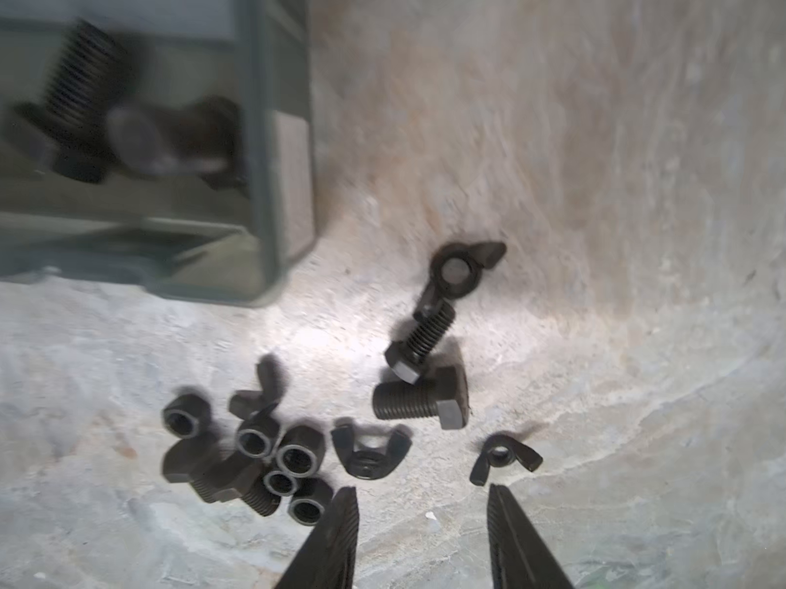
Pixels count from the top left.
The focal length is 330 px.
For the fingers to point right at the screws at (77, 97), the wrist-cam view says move up.
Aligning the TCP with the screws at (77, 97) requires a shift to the left.
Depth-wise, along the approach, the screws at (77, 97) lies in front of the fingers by sixty-six millimetres.
